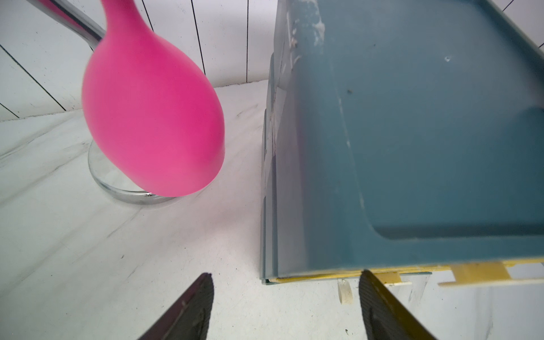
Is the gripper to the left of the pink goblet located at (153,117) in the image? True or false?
False.
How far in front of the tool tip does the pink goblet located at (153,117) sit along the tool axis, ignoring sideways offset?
2.8 cm.
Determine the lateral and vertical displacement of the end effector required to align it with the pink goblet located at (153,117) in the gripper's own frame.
Left 5.9 cm and up 6.8 cm.
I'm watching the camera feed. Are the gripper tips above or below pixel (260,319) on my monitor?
Above.
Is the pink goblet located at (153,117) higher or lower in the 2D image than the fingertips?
Higher.
